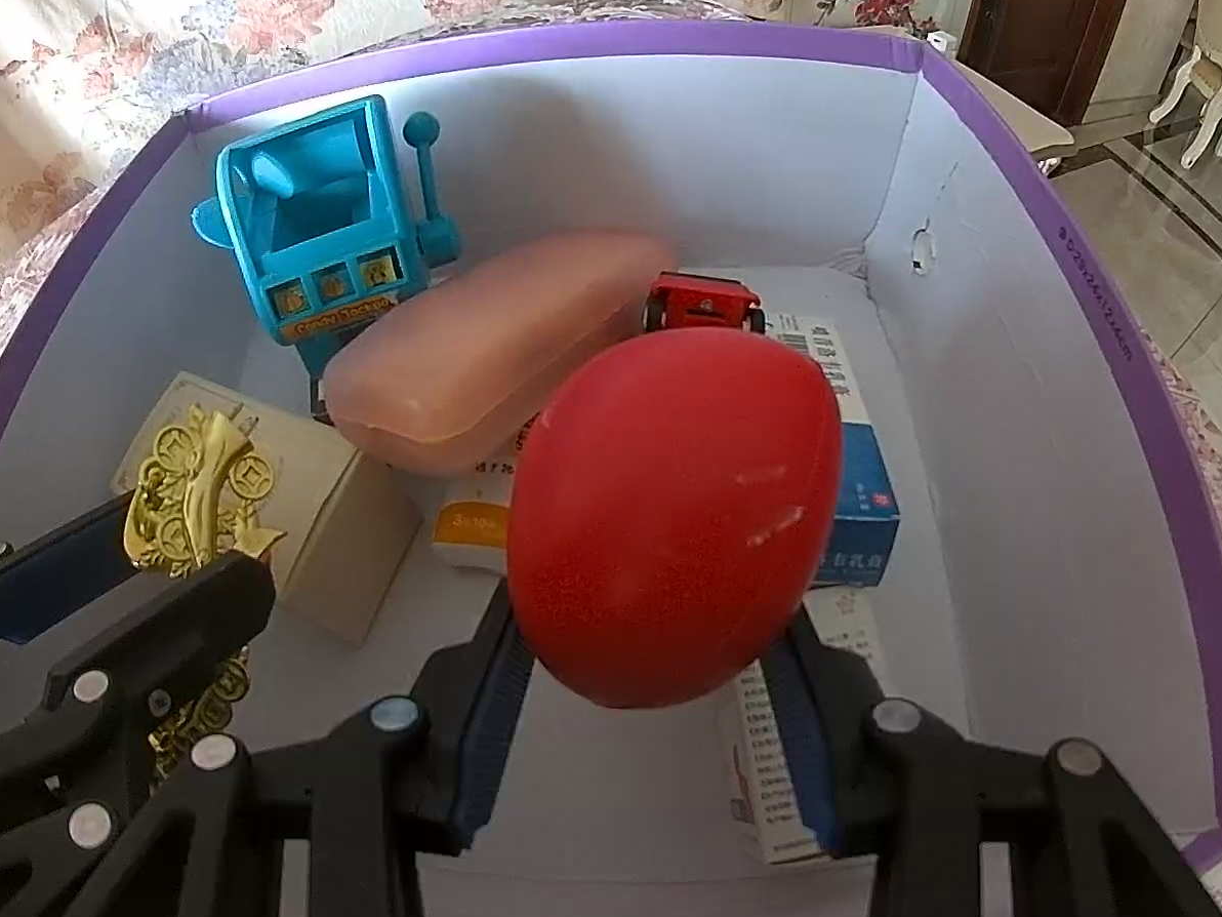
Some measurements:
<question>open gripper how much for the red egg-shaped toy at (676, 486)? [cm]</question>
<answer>about 4.8 centimeters</answer>
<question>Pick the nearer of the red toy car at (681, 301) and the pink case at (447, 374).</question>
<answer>the pink case</answer>
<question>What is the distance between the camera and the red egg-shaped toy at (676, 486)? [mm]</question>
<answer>about 84 millimeters</answer>
